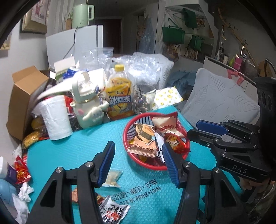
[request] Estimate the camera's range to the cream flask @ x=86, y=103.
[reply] 0.281 m
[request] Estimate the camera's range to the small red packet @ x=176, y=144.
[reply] 0.231 m
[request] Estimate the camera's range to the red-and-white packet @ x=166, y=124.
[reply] 0.263 m
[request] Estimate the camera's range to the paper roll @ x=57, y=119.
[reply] 0.251 m
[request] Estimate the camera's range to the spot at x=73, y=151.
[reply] 0.258 m
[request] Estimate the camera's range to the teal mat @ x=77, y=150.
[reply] 0.263 m
